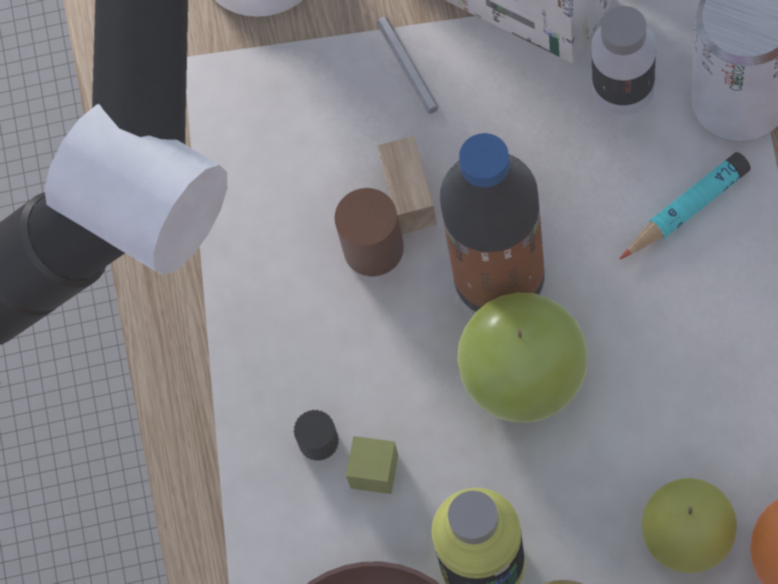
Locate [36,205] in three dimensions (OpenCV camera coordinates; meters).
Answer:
(-0.201, -0.049, 1.364)

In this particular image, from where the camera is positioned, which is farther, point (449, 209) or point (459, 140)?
point (459, 140)

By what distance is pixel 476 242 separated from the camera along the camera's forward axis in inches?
58.42

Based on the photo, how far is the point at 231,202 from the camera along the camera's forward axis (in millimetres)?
1649

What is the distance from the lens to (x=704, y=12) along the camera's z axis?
1.533 m

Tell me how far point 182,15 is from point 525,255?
0.985 feet

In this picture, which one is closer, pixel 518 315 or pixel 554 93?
pixel 518 315

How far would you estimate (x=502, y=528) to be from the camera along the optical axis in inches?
57.04

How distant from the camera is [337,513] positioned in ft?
5.114

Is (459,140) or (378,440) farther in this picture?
(459,140)

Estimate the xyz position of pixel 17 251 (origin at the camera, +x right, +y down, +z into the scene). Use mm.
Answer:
(-212, -23, 1360)

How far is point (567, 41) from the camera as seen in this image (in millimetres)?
1637

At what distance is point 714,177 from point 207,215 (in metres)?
0.421

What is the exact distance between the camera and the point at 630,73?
158.9cm

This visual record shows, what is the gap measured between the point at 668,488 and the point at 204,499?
1.005ft

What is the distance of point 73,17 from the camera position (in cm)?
171.8

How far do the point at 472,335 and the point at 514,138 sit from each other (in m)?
0.183
